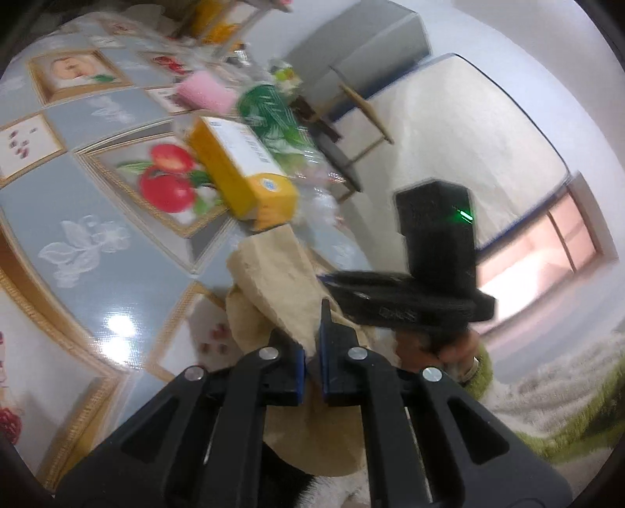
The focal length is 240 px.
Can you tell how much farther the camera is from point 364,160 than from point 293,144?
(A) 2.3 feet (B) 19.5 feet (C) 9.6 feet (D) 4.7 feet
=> D
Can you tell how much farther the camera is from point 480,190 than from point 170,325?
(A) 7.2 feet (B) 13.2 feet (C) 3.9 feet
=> C
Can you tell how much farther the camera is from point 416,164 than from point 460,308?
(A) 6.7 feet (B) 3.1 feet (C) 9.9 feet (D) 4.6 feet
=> D
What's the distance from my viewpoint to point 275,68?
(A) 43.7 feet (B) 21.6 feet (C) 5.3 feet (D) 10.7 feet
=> C
